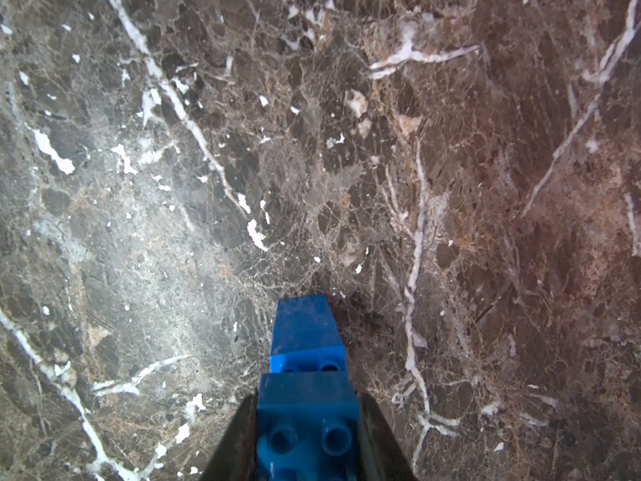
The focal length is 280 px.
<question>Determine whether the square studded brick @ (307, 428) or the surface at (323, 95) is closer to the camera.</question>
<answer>The square studded brick @ (307, 428).</answer>
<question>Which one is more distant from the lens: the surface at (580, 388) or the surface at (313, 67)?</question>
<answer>The surface at (580, 388).</answer>
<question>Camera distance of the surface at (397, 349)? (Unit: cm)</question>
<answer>Approximately 20.2 cm.</answer>
